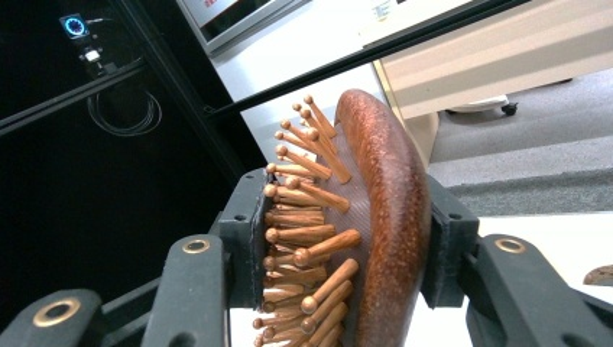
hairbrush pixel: (362, 239)
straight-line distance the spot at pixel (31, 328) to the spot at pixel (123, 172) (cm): 139.8
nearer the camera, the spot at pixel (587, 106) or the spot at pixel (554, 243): spot at pixel (554, 243)
